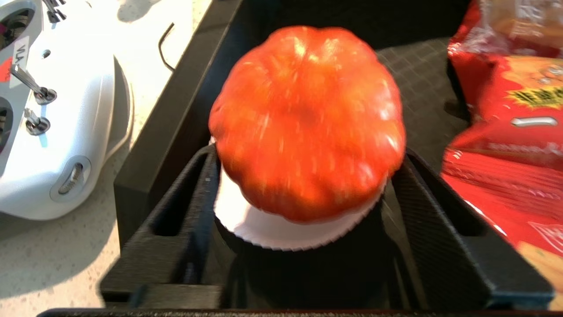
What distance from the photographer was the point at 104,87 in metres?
0.193

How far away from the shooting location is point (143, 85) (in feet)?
0.809

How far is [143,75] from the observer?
252 mm

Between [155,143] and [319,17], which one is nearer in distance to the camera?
[155,143]

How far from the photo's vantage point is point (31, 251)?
18.5 cm

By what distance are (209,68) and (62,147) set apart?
100 mm

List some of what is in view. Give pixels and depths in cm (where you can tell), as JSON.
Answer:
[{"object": "small white plate", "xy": [264, 233]}, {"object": "black tray", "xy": [176, 110], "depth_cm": 18.2}, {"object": "white remote controller", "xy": [53, 132], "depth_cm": 16.3}, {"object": "ribbed red-orange fruit", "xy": [308, 119]}]

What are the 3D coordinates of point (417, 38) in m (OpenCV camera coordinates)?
(0.104, -0.092, 0.217)

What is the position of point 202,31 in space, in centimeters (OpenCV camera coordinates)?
(-6.0, -9.5, 21.4)

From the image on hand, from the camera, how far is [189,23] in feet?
0.899

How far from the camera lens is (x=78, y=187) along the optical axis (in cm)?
17.5

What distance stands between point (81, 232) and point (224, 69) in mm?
148

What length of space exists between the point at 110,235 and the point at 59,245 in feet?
0.110

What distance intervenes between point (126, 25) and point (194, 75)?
0.153 metres

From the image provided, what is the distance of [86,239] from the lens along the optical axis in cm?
18.4

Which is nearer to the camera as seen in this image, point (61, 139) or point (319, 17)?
point (61, 139)

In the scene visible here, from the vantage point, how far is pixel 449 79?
19.4 centimetres
